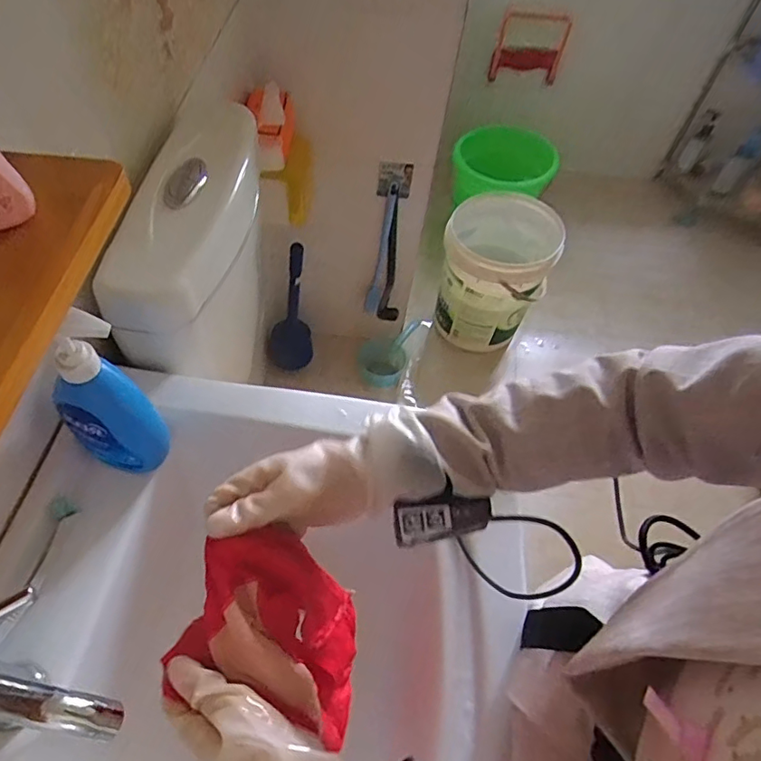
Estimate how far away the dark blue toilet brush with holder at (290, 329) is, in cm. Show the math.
Edge pixels: (293, 242), (293, 373)
Actual size: about 38.1 cm
Size in pixels = 373 - 242 = 131 px
Focal length: about 530 px
Distance = focal length * actual size / size in pixels = 530 * 38.1 / 131 = 154.1 cm
